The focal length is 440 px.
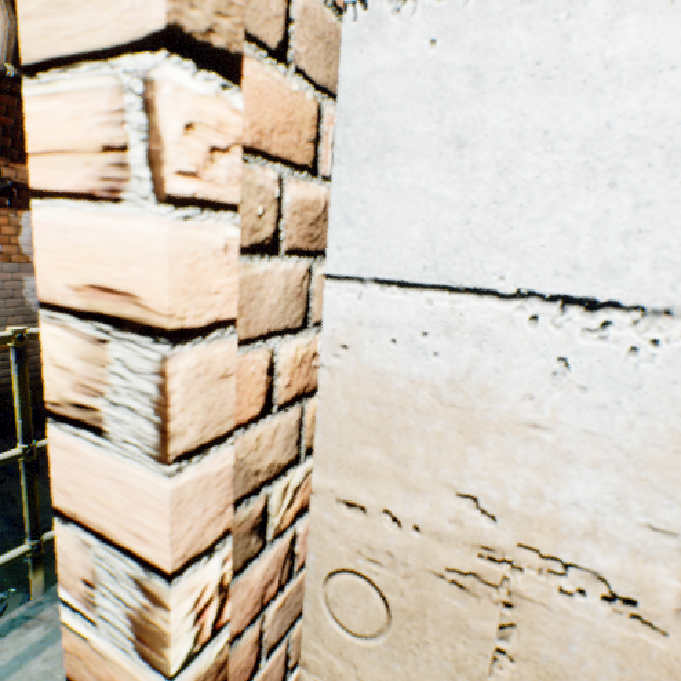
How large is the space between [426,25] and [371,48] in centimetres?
7

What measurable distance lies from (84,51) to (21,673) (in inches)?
86.7

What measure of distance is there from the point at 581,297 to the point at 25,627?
2422 millimetres

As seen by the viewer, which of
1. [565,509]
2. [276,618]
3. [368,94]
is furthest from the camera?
[276,618]

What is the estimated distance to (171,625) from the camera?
40cm

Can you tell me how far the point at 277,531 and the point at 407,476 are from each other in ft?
0.65

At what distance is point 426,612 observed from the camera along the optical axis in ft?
2.05

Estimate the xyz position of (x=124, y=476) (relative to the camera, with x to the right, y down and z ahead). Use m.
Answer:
(-0.20, 0.13, 0.40)

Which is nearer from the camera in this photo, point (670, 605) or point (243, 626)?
point (670, 605)

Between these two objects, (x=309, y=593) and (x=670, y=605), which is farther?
(x=309, y=593)

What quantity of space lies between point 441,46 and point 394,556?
0.66m

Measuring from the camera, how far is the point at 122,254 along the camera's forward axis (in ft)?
1.18

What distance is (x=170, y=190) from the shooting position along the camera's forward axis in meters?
0.33

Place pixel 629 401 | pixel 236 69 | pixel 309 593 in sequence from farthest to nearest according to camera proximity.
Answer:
pixel 309 593 → pixel 629 401 → pixel 236 69

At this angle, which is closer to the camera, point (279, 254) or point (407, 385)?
point (279, 254)

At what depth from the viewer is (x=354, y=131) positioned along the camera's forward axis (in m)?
0.57

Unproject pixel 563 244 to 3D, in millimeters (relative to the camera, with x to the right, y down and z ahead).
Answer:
(240, -103, 486)

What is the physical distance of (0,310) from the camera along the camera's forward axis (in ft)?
14.6

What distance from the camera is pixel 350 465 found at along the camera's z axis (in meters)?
0.65

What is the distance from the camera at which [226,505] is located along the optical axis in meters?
0.45

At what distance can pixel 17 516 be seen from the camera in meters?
3.81

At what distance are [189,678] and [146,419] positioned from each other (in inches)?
11.1

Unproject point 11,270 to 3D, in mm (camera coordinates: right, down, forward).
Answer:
(-3410, -719, 4488)
